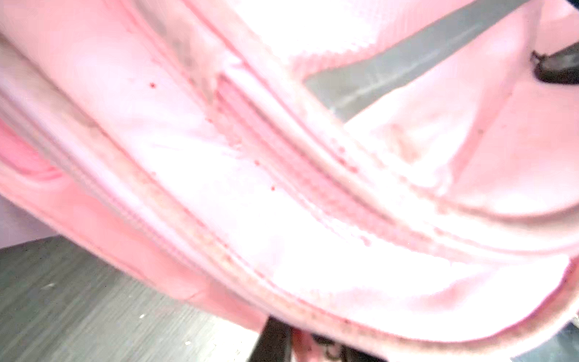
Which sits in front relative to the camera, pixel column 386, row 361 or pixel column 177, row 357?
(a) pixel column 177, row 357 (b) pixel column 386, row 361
b
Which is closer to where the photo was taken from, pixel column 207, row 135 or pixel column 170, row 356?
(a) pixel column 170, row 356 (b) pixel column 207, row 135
b
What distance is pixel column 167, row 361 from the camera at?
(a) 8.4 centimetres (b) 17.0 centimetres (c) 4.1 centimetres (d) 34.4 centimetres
b
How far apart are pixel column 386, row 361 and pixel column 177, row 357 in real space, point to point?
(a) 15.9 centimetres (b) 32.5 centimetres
a
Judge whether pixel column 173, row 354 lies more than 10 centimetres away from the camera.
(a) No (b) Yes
b
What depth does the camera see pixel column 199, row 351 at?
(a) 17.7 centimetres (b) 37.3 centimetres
a
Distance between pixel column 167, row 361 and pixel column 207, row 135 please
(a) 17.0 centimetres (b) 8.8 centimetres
a
